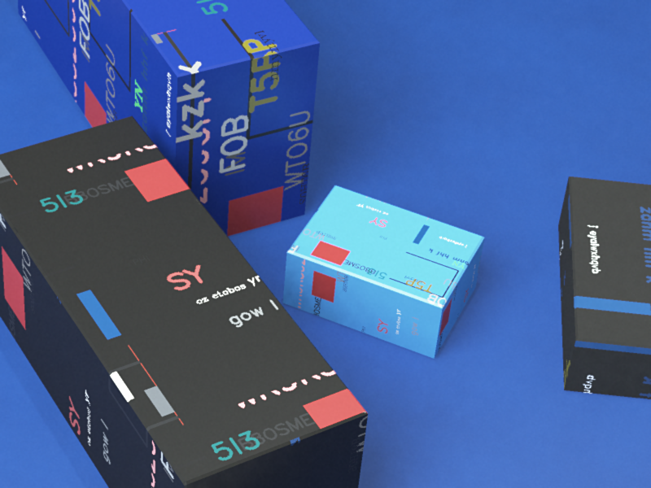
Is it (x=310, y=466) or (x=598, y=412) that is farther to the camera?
(x=598, y=412)

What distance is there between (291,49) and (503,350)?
143 mm

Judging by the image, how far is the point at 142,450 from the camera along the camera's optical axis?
593 mm

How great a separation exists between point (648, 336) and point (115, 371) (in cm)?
20.5

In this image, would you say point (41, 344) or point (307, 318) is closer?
point (41, 344)

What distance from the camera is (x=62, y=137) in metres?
0.689

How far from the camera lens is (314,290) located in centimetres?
70.5

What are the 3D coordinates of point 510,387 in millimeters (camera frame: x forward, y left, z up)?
(692, -71, -55)

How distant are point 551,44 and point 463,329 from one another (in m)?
0.204

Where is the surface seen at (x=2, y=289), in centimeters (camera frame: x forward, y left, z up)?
(68.4, 12.2, -1.7)

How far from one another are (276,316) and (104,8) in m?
0.176

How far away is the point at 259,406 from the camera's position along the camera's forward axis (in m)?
0.593

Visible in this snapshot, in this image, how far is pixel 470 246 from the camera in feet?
2.323

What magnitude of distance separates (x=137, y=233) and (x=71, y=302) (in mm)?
42

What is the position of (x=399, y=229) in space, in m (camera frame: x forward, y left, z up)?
(0.712, -0.029, 0.006)

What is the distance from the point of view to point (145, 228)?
654 millimetres

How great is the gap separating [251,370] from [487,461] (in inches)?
4.28

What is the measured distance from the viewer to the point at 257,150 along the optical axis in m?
0.720

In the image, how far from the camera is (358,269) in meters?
0.693

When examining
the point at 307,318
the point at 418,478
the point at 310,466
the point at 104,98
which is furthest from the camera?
the point at 104,98

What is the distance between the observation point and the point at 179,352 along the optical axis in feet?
1.998

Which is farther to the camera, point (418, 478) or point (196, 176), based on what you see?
point (196, 176)

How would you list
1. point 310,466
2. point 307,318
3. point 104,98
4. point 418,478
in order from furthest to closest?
point 104,98, point 307,318, point 418,478, point 310,466
